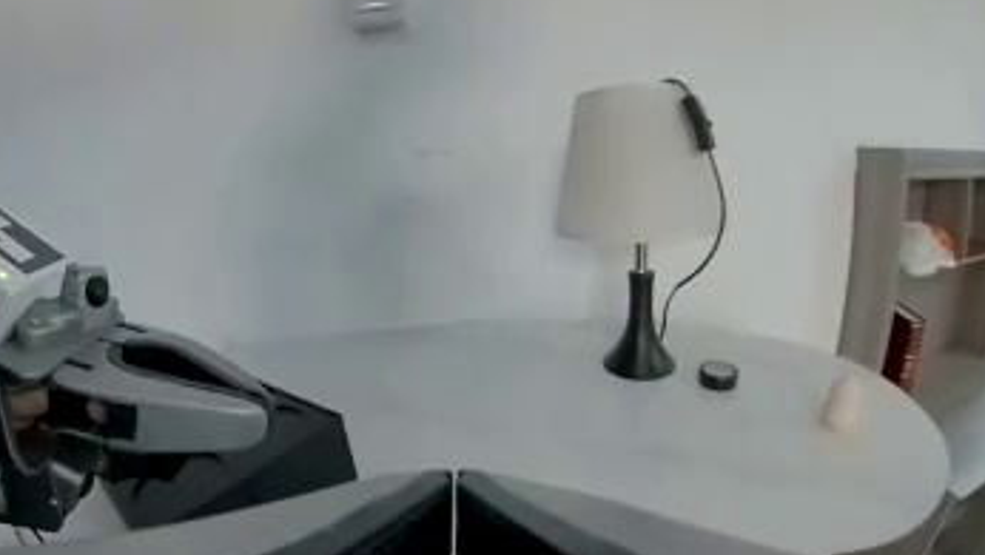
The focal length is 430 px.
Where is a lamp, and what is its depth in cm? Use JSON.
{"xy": [633, 180], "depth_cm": 42.2}
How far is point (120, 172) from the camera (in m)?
0.71
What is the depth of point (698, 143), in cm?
40.1
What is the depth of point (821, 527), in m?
0.25
